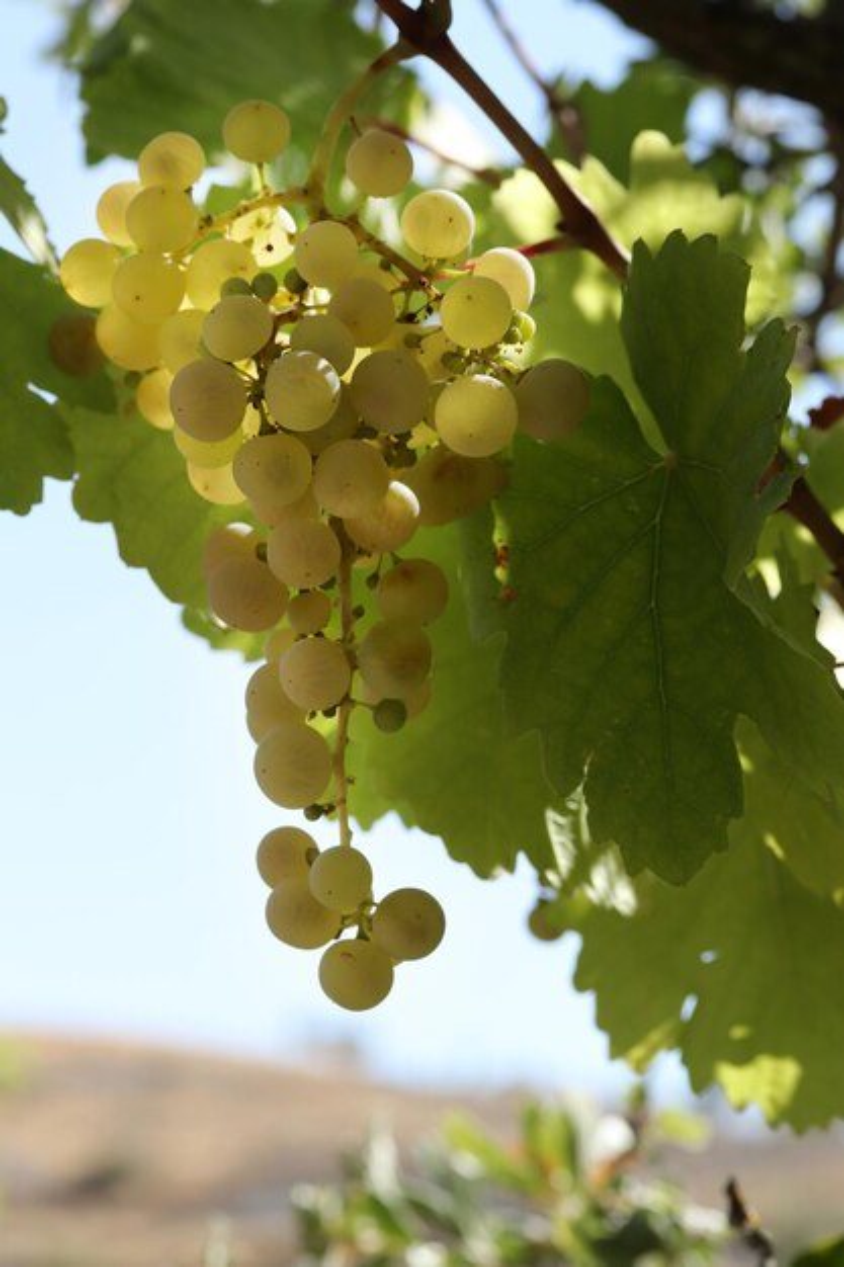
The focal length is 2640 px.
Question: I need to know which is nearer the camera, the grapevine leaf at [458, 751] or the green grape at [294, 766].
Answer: green grape

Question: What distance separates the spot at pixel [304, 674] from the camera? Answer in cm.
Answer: 49.9

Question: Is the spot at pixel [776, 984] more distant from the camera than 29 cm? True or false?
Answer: true

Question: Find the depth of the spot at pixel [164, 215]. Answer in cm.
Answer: 53.0

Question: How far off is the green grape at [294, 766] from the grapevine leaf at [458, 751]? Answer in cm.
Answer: 8.3

